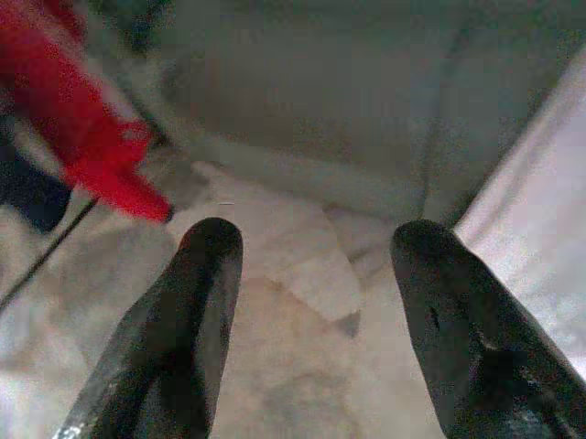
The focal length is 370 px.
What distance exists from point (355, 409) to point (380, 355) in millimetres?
98

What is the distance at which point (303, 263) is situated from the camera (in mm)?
766

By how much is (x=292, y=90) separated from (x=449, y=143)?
22.0 cm

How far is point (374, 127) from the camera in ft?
1.58

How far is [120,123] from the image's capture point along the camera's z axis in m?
0.54

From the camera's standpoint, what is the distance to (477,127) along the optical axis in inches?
16.90

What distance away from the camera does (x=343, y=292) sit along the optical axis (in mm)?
722

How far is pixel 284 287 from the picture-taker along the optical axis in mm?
748

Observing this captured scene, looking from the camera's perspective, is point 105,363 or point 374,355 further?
point 374,355

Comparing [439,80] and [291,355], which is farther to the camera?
[291,355]

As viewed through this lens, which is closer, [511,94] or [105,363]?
[105,363]

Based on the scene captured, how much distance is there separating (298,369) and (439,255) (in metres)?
0.64

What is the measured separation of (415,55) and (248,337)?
1.828ft

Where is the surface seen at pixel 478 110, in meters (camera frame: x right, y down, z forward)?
(0.211, -0.124, 0.422)

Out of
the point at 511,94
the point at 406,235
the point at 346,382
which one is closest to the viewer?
the point at 406,235

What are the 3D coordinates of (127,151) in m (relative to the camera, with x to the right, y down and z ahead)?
(-0.254, -0.102, 0.563)

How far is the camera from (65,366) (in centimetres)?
76.1

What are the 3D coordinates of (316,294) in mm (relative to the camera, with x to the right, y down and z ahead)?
(43, 151, 729)

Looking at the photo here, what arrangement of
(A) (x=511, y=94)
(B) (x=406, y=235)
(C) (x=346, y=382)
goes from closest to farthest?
(B) (x=406, y=235) < (A) (x=511, y=94) < (C) (x=346, y=382)

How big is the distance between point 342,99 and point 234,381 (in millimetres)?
520

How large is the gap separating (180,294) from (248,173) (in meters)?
0.77

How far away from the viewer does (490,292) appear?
6.6cm

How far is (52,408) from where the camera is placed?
0.72 meters
